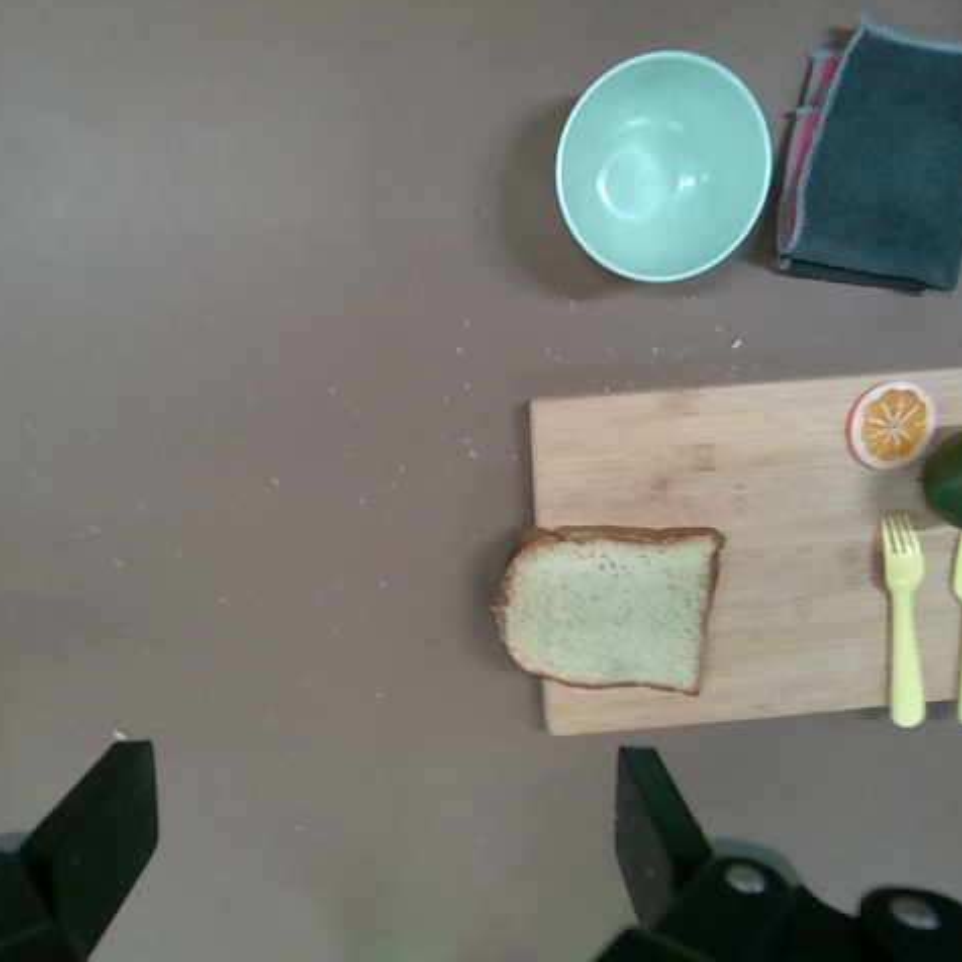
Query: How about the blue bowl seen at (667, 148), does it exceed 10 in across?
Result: No
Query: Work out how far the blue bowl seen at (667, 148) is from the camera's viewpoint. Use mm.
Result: Roughly 456 mm
